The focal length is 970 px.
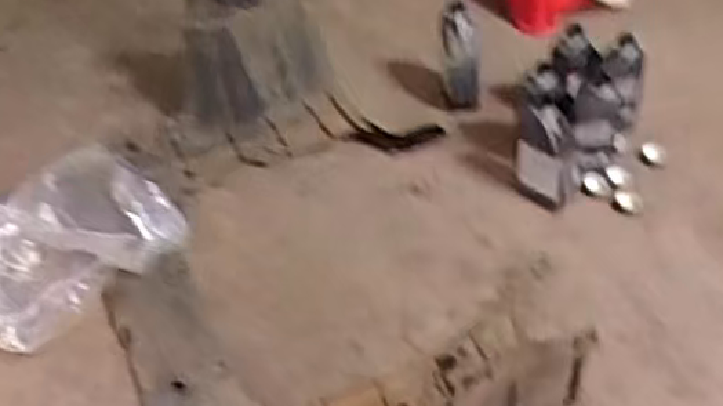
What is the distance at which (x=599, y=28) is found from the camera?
2000mm

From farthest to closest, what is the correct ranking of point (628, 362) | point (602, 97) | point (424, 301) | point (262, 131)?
point (262, 131) → point (602, 97) → point (424, 301) → point (628, 362)

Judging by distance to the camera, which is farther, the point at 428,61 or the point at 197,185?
the point at 428,61

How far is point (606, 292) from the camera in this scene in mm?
1681

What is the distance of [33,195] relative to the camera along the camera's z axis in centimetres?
194.1

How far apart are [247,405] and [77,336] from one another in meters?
0.34

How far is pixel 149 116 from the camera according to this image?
221.7 centimetres

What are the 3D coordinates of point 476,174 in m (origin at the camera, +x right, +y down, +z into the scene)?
(0.234, -0.058, 1.964)

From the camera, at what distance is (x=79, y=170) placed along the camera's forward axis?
6.583 ft

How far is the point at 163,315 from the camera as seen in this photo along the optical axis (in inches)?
68.42

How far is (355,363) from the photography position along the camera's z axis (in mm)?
1653

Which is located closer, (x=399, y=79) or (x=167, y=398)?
(x=167, y=398)

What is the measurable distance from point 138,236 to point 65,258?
0.14m

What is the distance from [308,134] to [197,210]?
0.32 meters

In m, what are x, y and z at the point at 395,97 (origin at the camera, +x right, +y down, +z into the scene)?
(0.077, -0.241, 2.201)

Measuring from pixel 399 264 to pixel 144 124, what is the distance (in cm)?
75.7

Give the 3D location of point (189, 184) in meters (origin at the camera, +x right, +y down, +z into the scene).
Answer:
(-0.361, -0.039, 2.037)

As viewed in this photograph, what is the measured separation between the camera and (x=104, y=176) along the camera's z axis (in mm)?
2011

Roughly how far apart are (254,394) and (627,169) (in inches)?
35.17

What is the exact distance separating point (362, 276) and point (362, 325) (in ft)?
0.39

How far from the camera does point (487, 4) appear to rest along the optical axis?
225.6cm

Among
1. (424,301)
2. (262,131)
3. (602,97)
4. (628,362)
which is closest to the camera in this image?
(628,362)

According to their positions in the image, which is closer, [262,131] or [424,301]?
[424,301]
